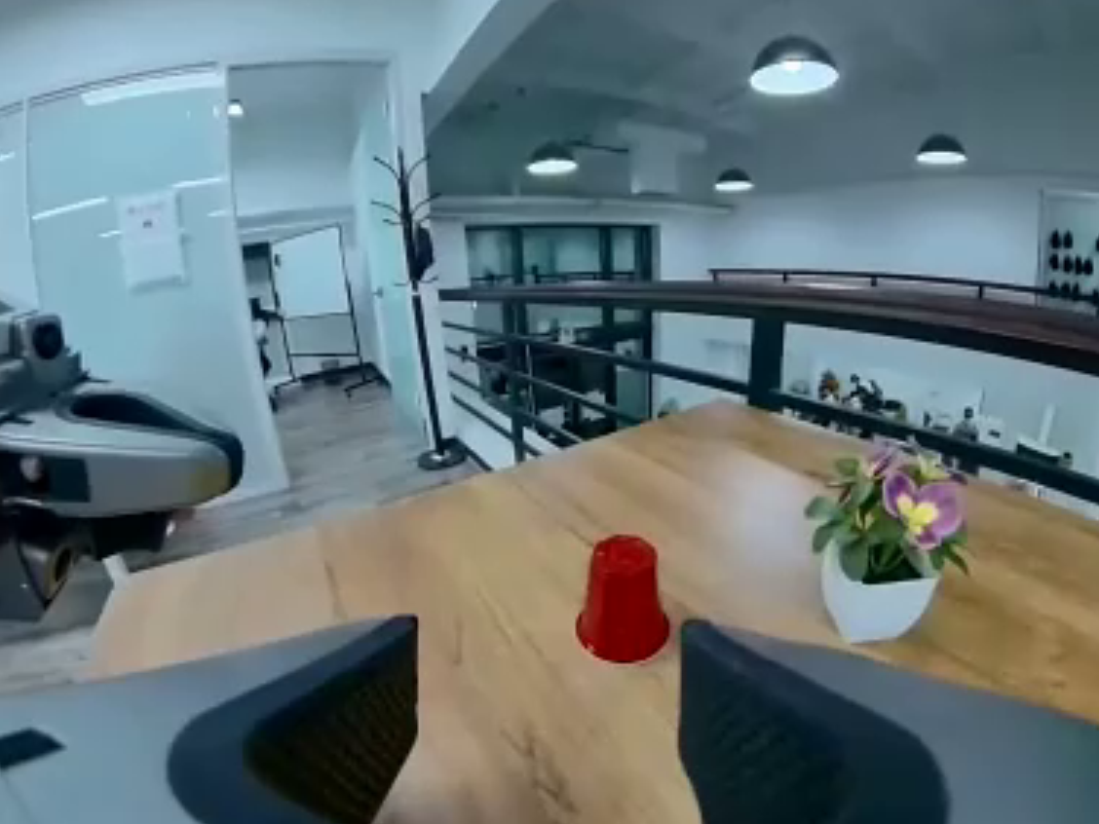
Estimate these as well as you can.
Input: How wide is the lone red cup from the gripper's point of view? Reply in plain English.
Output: My estimate is 5.4 cm.
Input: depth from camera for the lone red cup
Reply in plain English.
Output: The camera is 28.8 cm from the lone red cup.
